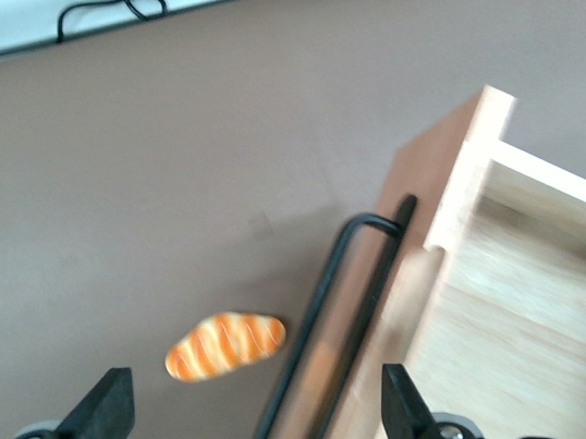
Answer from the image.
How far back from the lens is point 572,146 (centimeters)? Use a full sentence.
Measured from the camera, point 572,146 is 53.9 centimeters away.
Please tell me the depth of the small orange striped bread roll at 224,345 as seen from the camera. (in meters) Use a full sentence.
Along the camera's viewing axis, the small orange striped bread roll at 224,345 is 0.453 meters out.
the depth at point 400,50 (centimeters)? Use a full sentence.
The distance from the camera to point 400,50 is 52.5 centimeters.
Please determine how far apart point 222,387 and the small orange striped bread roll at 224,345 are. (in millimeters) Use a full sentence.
The 3D distance between point 222,387 and the small orange striped bread roll at 224,345 comes to 63 millimeters.
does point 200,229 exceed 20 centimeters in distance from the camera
Yes
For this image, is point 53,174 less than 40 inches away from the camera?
Yes
